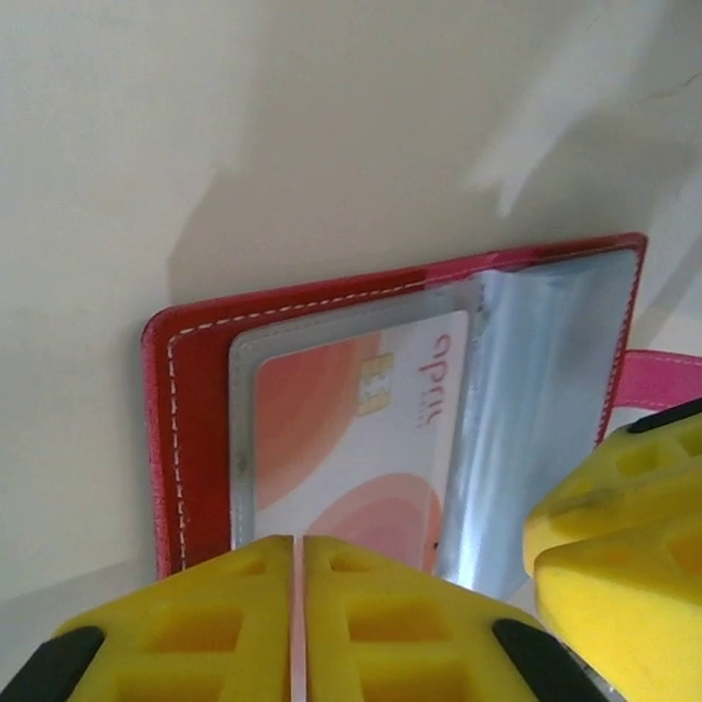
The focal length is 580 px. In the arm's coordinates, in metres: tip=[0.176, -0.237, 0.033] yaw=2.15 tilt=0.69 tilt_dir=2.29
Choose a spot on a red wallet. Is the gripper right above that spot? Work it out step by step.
Red wallet: at (189, 337)
Spot straight below the gripper: (257, 530)
Error right in the image ≈ -0.009 m
Error up in the image ≈ 0.038 m
Image right, in the arm's axes = (cos(yaw), sin(yaw)) = (cos(2.15), sin(2.15)) = (-0.547, 0.837)
Image up, in the arm's axes = (-sin(yaw), cos(yaw)) = (-0.837, -0.547)
Move = error right * image right + error up * image up = -0.009 * (-0.547, 0.837) + 0.038 * (-0.837, -0.547) = (-0.027, -0.028) m
New position = tip + move = (0.176, -0.237) + (-0.027, -0.028) = (0.149, -0.265) m
Length of the move = sqrt((-0.027)^2 + (-0.028)^2) = 0.039 m
Lined up (within 0.02 m)? 0.039 >= 0.02, so no
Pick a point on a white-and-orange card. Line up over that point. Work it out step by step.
White-and-orange card: at (354, 424)
Spot straight below the gripper: (257, 530)
Error right in the image ≈ 0.023 m
Error up in the image ≈ 0.014 m
Image right, in the arm's axes = (cos(yaw), sin(yaw)) = (cos(2.15), sin(2.15)) = (-0.547, 0.837)
Image up, in the arm's axes = (-sin(yaw), cos(yaw)) = (-0.837, -0.547)
Move = error right * image right + error up * image up = 0.023 * (-0.547, 0.837) + 0.014 * (-0.837, -0.547) = (-0.024, 0.012) m
New position = tip + move = (0.176, -0.237) + (-0.024, 0.012) = (0.152, -0.225) m
Length of the move = sqrt((-0.024)^2 + 0.012^2) = 0.027 m
Lined up already (within 0.02 m)? 0.027 >= 0.02, so no
